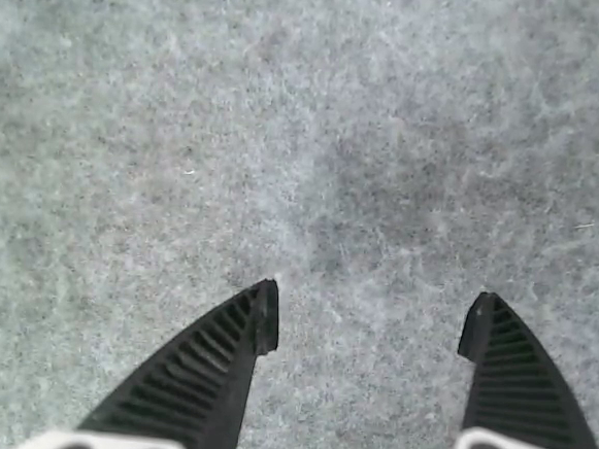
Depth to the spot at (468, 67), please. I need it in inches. 5.7 inches
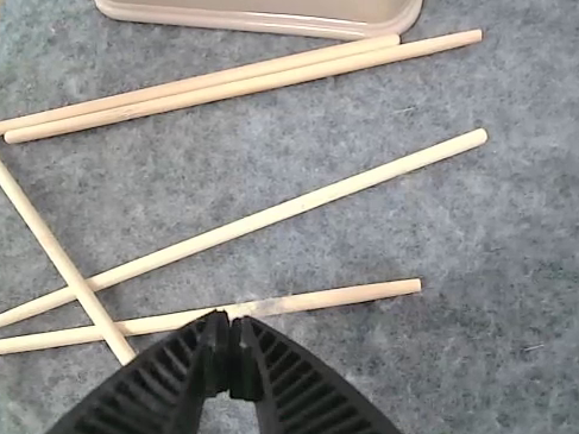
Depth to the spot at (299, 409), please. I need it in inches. 3.8 inches
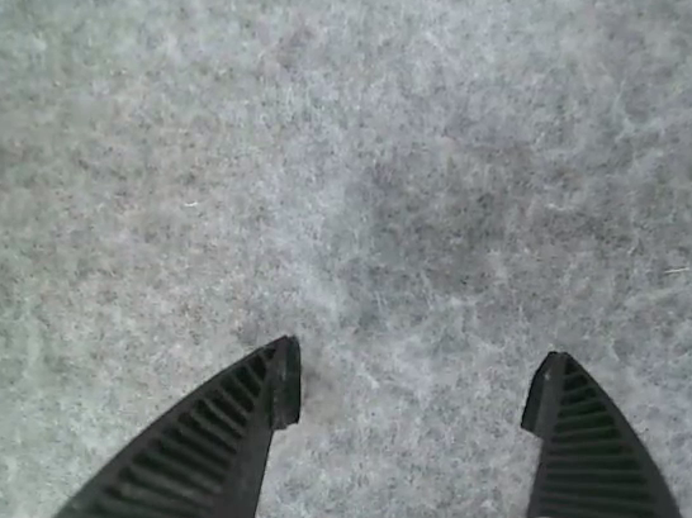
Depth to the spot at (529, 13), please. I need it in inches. 5.7 inches
